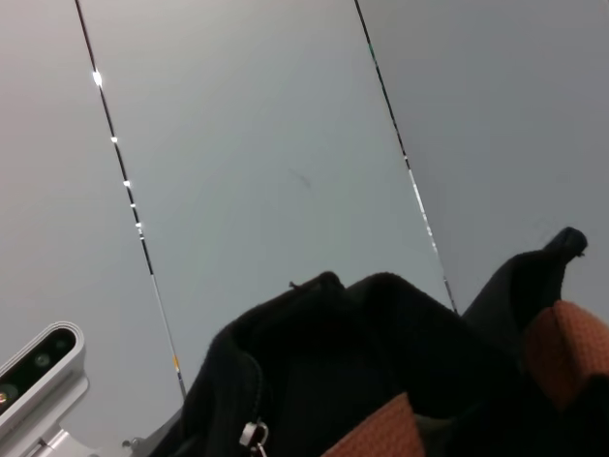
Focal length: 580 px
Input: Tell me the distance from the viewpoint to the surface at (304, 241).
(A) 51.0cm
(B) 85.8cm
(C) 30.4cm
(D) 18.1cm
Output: (B)
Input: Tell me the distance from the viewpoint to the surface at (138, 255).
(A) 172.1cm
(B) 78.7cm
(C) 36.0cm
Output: (B)
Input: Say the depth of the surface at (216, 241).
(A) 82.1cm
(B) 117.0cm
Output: (A)
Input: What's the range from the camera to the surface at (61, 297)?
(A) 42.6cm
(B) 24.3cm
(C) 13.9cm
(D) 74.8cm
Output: (D)
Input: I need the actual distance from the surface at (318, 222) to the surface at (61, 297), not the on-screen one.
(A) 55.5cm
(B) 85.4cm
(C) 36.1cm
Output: (C)
